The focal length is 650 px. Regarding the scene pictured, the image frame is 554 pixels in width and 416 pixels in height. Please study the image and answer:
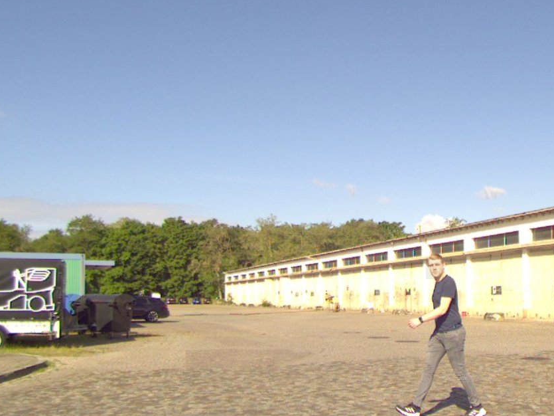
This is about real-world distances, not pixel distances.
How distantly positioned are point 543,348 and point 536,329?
787 cm

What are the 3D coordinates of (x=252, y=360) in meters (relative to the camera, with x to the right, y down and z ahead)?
(-0.50, 3.17, 14.12)

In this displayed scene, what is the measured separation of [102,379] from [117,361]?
255 centimetres

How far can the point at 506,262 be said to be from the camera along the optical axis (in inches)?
1433

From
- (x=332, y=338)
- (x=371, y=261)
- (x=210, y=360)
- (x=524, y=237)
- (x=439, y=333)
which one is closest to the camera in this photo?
(x=439, y=333)

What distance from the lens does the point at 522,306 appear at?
3446 centimetres

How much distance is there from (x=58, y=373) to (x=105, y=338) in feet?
25.9

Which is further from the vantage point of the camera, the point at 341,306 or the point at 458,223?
the point at 341,306

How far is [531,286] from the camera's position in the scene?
34.1 meters

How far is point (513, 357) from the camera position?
13.4 m

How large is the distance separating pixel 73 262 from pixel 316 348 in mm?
14269

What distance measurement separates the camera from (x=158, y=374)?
11904 mm

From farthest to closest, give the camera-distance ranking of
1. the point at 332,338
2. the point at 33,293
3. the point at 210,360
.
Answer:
the point at 332,338, the point at 33,293, the point at 210,360

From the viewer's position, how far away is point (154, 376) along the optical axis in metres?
11.8

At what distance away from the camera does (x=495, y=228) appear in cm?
3758

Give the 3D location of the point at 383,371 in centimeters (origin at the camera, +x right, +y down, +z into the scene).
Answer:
(193, 284, 1148)

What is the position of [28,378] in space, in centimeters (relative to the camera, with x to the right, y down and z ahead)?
(-432, 291, 1204)

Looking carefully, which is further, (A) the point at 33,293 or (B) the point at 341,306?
(B) the point at 341,306

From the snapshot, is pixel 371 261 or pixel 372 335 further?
pixel 371 261

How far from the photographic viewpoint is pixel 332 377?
35.2 ft

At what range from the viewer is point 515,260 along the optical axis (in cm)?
3559

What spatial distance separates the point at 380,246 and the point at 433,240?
29.2ft

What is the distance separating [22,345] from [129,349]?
10.3ft
